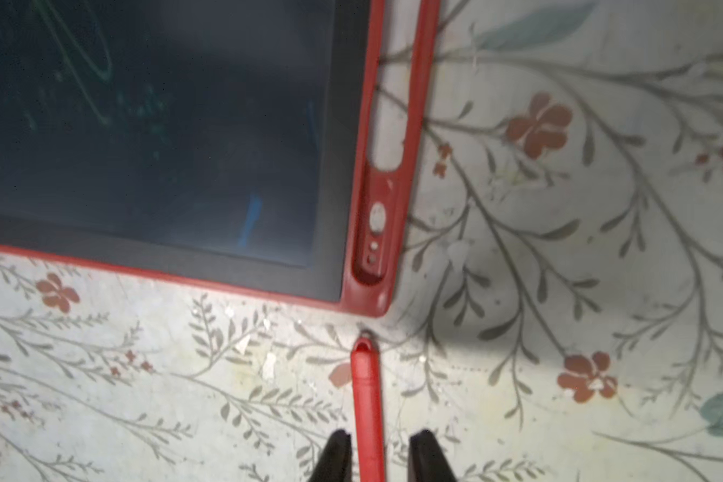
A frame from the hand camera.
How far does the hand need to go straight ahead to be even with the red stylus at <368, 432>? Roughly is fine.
1in.

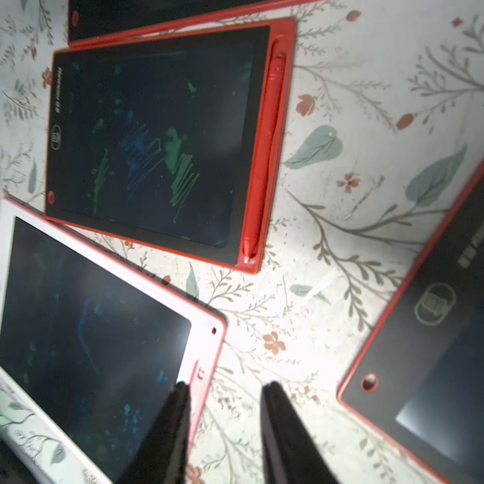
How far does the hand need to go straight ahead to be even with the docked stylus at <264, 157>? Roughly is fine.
4in.

